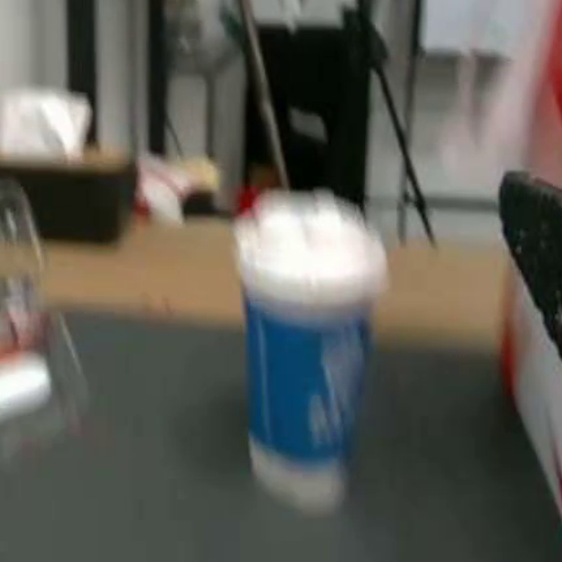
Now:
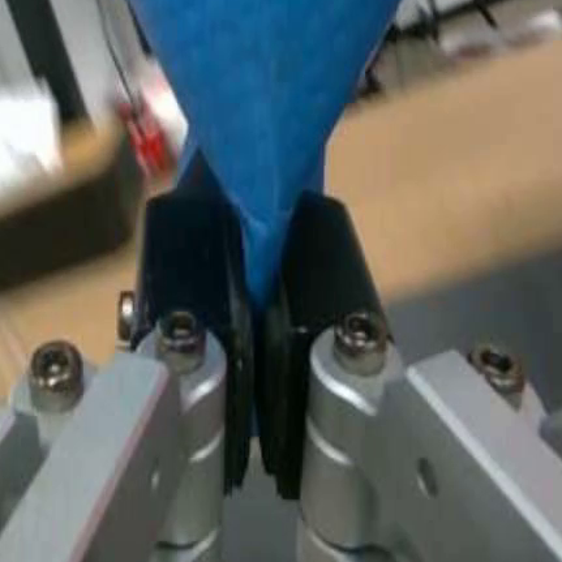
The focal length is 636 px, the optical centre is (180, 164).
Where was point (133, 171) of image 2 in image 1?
[129, 194]
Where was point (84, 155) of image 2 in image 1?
[96, 158]
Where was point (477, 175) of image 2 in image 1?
[376, 291]
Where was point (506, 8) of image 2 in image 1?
hidden
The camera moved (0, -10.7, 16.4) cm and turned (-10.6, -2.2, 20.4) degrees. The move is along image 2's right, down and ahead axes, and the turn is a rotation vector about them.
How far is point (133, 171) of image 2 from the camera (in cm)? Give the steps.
Match in image 1: (129, 194)
Lens distortion: small, but non-square pixels can throw off triangulation
Estimated depth ≈ 64.2 cm
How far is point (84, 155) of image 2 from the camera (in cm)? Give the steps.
Match in image 1: (96, 158)
Lens distortion: small
With the camera's turn undone = (96, 158) rotated by (10.6, 2.2, -20.4) degrees = (102, 68)
Parallax in y = 68 - 155 = -87 px
Pixels from centre = 68 - 164 = -96 px
Depth = (focal length × move down - pixels from centre × move ahead) / parallax = (636 × (-10.7) - (-96) × 16.4) / (-87) = (-6805.2 - (-1574.4)) / (-87) = -5230.8 / (-87) = 60.1 cm
